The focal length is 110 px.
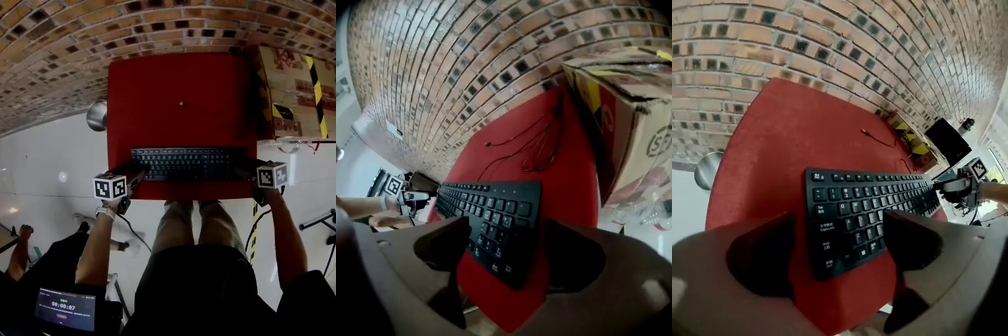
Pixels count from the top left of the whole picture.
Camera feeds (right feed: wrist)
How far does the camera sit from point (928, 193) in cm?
28.7

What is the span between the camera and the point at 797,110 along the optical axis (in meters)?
0.239

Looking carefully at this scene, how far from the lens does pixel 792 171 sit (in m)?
0.152

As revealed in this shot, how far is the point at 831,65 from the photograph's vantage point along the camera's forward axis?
31.4cm

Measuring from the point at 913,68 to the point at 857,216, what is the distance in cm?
68.0

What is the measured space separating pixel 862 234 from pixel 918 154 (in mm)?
504

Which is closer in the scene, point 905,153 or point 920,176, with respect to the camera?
point 920,176

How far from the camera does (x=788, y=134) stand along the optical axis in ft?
0.609

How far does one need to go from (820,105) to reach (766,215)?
319mm

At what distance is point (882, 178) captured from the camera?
7.78 inches

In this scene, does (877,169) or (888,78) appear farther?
(888,78)

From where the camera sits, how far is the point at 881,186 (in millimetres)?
188

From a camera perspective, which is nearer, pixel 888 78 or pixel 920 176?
pixel 920 176

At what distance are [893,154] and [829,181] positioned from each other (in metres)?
0.293

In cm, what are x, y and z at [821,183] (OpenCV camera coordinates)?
(-2.3, 2.0, 13.8)

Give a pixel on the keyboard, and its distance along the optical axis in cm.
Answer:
(865,212), 14.8 cm

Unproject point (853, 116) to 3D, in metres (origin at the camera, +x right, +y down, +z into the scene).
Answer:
(0.049, -0.190, 0.381)

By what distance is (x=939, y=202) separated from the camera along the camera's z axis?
31.6cm
